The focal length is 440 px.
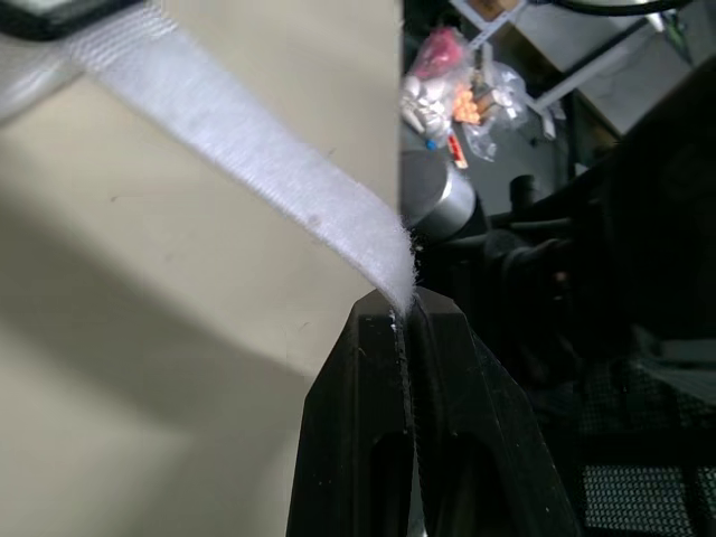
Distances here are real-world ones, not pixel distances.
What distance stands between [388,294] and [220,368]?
0.193ft

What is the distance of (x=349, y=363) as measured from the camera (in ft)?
0.223

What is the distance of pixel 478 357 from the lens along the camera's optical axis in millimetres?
69

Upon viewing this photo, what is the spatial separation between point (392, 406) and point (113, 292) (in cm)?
8.0

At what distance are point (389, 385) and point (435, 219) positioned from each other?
269 mm

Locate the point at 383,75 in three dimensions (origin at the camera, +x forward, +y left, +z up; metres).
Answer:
(0.209, -0.011, 0.092)

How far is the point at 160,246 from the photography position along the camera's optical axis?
11.7cm

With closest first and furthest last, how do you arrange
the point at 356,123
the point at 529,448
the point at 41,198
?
1. the point at 529,448
2. the point at 41,198
3. the point at 356,123

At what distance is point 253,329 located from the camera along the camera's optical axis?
125mm

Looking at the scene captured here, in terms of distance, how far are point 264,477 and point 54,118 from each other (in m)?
0.107

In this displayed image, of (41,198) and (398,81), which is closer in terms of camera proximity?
(41,198)

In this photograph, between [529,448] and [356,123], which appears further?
[356,123]

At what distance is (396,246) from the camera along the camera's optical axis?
0.083 metres

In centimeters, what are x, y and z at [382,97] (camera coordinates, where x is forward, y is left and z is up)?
(20.2, -1.0, 7.9)

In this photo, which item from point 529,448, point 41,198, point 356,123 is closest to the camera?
point 529,448

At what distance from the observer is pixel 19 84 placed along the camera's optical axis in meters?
0.102

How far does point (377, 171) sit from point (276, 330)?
0.282ft

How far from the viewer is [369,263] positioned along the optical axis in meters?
0.080

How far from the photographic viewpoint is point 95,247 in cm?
10.8

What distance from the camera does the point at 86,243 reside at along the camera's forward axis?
10.6cm

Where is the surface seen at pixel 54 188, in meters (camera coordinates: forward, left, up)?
(0.106, 0.075, 0.020)

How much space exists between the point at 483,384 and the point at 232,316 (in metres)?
0.079

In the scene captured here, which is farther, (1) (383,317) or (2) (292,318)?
(2) (292,318)
